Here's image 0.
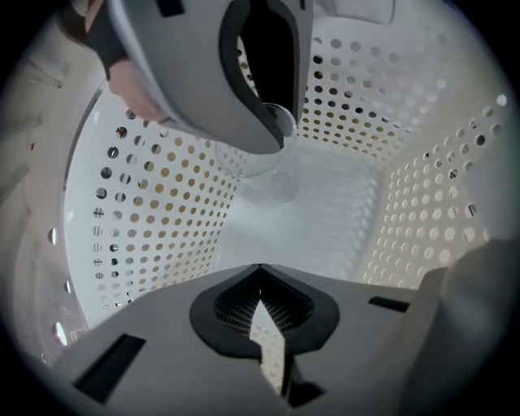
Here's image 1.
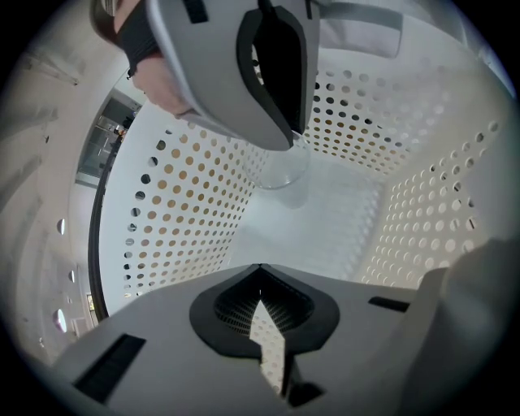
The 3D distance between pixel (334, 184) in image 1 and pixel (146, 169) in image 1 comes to twenty-six centimetres.
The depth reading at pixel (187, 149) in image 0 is eleven centimetres.
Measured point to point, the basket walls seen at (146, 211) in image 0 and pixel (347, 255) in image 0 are twenty-six centimetres apart.
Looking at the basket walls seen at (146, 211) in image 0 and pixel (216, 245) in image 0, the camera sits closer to the basket walls seen at (146, 211) in image 0.
